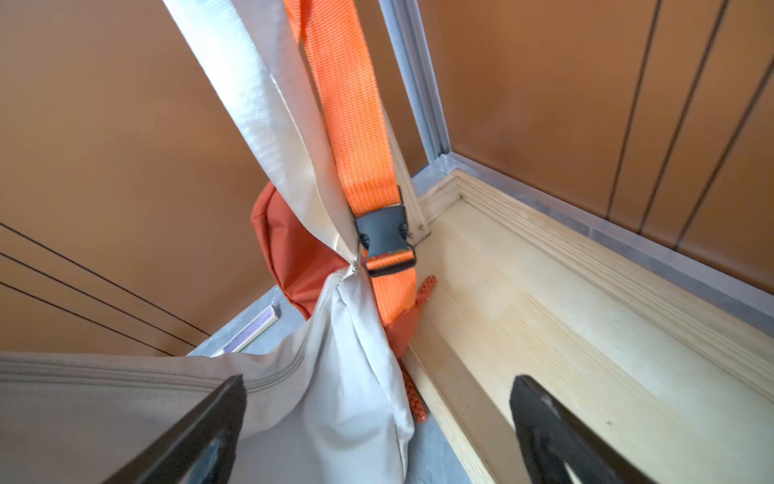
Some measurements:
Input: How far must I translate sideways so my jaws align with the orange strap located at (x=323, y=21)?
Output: Left: 3.3 centimetres
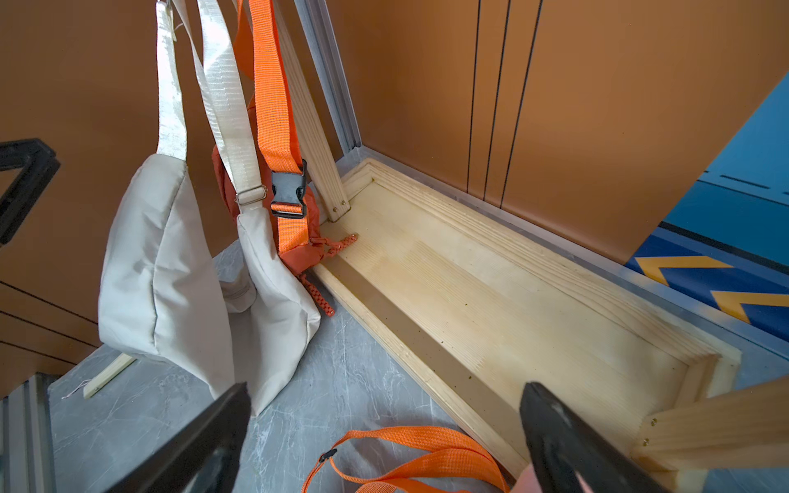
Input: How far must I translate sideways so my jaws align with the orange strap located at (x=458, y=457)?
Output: Right: 7.7 centimetres
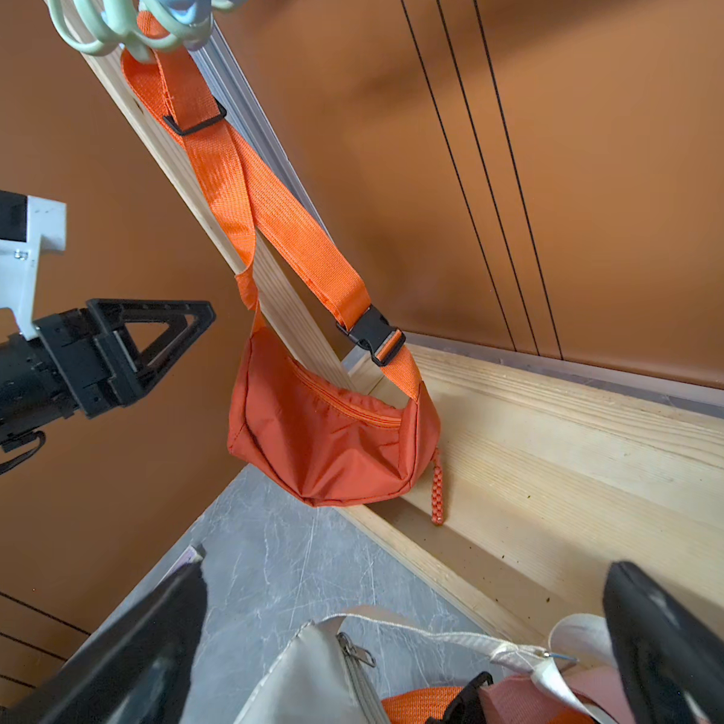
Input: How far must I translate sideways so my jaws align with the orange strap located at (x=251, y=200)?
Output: Left: 13.6 centimetres
